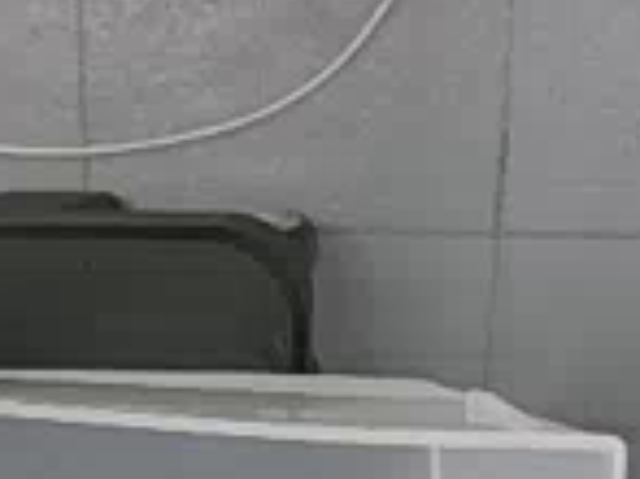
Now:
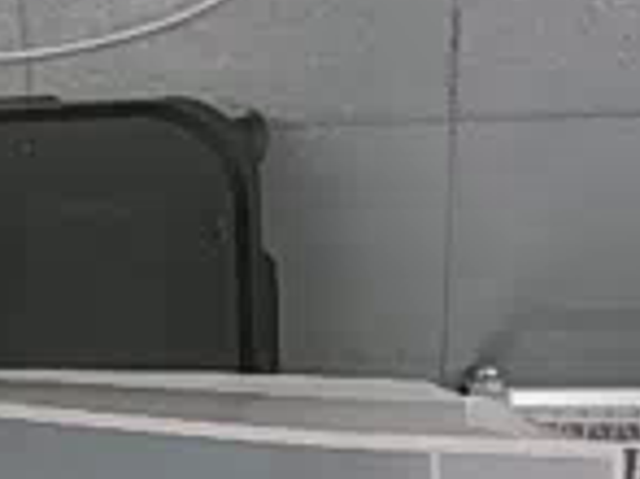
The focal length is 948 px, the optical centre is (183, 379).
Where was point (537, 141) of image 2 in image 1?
[579, 258]
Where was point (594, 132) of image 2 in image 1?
[635, 253]
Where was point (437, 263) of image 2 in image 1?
[476, 370]
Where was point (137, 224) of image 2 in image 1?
[196, 340]
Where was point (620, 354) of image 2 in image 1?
out of view
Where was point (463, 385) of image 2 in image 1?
out of view
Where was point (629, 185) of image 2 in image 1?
out of view
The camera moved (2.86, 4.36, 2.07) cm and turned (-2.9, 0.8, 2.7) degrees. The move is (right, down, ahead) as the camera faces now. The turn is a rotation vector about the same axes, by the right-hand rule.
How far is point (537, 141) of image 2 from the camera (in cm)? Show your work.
In image 1: (579, 258)
Lens distortion: small
Corrected for the turn = (579, 258) rotated by (2.9, -0.8, -2.7) degrees = (559, 191)
Shift in y = 191 - 141 = 50 px
Pixels from centre = 191 - 379 = -188 px
Depth = (focal length × move down - pixels from centre × move ahead) / shift = (948 × 4.36 - (-188) × 2.07) / 50 = (4133.28 - (-389.16)) / 50 = 4522.44 / 50 = 90.4 cm
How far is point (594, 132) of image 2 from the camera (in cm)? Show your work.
In image 1: (635, 253)
Lens distortion: small
Corrected for the turn = (635, 253) rotated by (2.9, -0.8, -2.7) degrees = (615, 184)
Shift in y = 184 - 132 = 52 px
Pixels from centre = 184 - 379 = -195 px
Depth = (focal length × move down - pixels from centre × move ahead) / shift = (948 × 4.36 - (-195) × 2.07) / 52 = (4133.28 - (-403.65)) / 52 = 4536.93 / 52 = 87.2 cm
